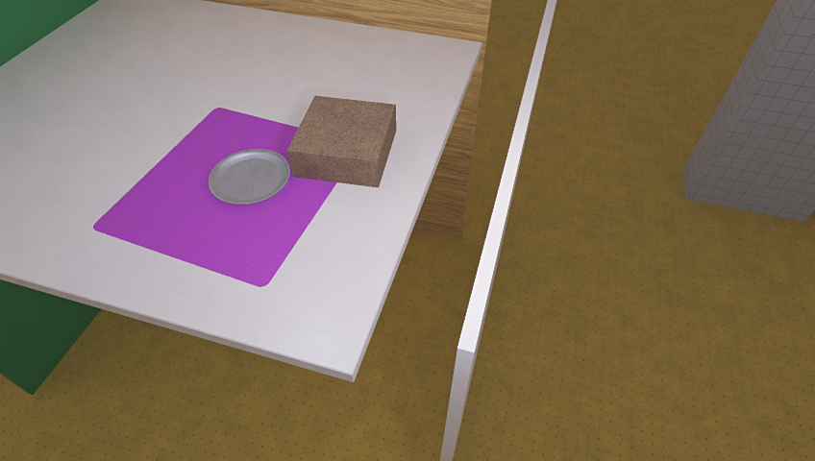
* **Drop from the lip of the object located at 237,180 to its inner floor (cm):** 1.0
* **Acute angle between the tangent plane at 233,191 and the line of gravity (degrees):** 90
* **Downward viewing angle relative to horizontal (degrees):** 50
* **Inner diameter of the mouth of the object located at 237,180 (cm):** 15.8
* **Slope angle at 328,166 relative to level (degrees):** 90
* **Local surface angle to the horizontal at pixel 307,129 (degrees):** 0
